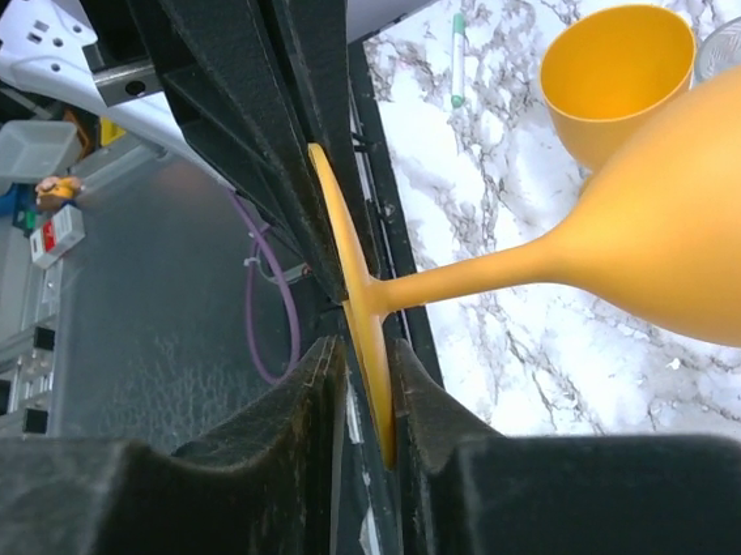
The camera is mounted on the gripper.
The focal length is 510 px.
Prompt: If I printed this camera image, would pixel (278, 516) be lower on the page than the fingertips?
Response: yes

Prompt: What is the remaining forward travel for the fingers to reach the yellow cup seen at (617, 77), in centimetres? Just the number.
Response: 24.2

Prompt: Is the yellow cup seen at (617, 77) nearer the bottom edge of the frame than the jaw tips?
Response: no

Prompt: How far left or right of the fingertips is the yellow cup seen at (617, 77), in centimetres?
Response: right by 16.3

